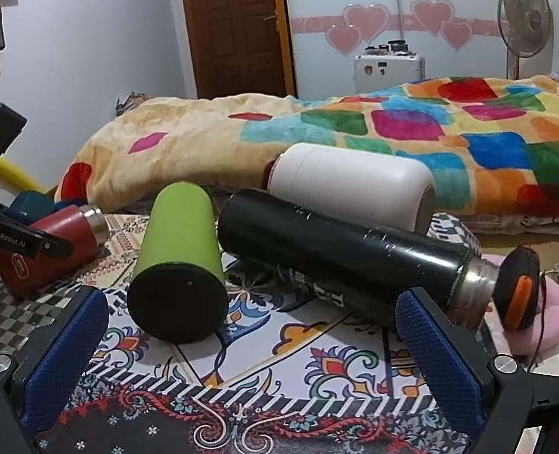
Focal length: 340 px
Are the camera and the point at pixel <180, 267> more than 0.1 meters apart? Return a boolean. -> true
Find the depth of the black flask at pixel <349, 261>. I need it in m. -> roughly 0.202 meters
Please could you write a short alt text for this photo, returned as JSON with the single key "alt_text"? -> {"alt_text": "Bottle-like containers lying on a patterned surface in front of a gripper, with a colourful bedspread behind them"}
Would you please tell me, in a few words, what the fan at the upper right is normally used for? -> Moving air to cool people
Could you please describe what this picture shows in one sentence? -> Several bottle-like containers in green, black, white and dark red lie on a patterned surface between blue-padded gripper fingers, with a colourful bedspread, a brown door and a fan in the background.
